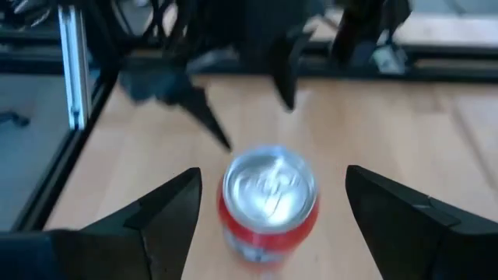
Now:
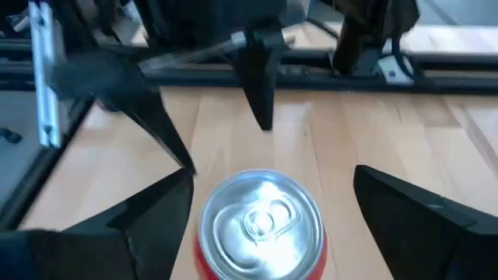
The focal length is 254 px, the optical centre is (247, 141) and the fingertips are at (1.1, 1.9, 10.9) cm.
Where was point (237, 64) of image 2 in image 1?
[247, 54]
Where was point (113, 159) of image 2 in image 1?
[135, 139]
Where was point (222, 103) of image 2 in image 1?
[230, 89]
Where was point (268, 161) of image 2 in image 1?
[274, 140]
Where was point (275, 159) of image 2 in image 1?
[279, 138]
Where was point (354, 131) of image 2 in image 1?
[348, 116]
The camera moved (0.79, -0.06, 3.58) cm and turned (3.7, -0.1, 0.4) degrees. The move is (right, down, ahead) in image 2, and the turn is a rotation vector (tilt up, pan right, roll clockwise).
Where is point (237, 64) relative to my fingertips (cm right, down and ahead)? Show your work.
In image 1: (247, 54)
Lens distortion: small, but the parallax is too slight for a reliable depth
Depth by eye ≈ 22.4 cm
Right of the camera = (x − centre x) × depth ÷ focal length = (237 − 247) × 22.4 ÷ 254 = -0.9 cm
Down from the camera = (y − centre y) × depth ÷ focal length = (64 − 141) × 22.4 ÷ 254 = -6.8 cm
From the fingertips = (right, down, depth) − fingertips = (-0.9, -6.8, 22.4) − (1.1, 1.9, 10.9) = (-2.0, -8.7, 11.5) cm
Between the fingers? no
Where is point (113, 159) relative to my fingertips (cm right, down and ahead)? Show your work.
In image 1: (135, 139)
Lens distortion: small
Without the rotation = (135, 139) rotated by (-3.7, 0.1, -0.4) degrees = (135, 156)
Disparity in x = 135 − 113 = 22 px
Pixels from centre = 135 − 247 = -112 px
Depth = (focal length × move right − pixels from centre × move ahead) ÷ disparity = (254 × 0.79 − (-112) × 3.58) ÷ 22 = (200.66 − (-400.96)) ÷ 22 = 601.62 ÷ 22 = 27.3 cm
Right of the camera ≈ -14.5 cm
Down from the camera ≈ 1.9 cm
From the fingertips = (right, down, depth) − fingertips = (-14.5, 1.9, 27.3) − (1.1, 1.9, 10.9) = (-15.6, 0.0, 16.4) cm
Between the fingers? no
